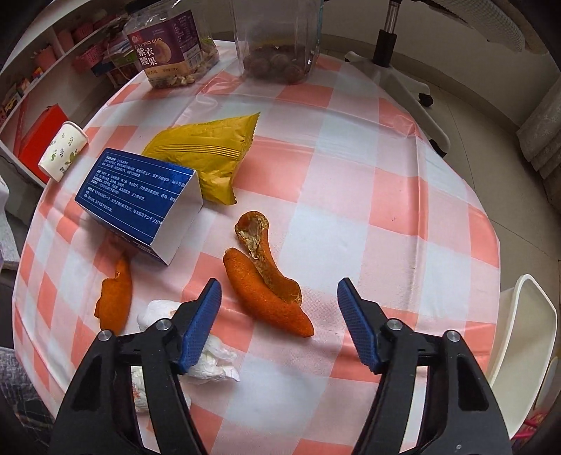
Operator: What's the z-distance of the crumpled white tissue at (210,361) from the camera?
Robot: 92 mm
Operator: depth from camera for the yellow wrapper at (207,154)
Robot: 156 mm
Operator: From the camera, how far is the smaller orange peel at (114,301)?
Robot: 120 mm
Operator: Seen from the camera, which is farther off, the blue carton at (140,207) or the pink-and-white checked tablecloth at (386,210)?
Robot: The pink-and-white checked tablecloth
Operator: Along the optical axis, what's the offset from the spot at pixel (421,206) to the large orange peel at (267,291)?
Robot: -30 mm
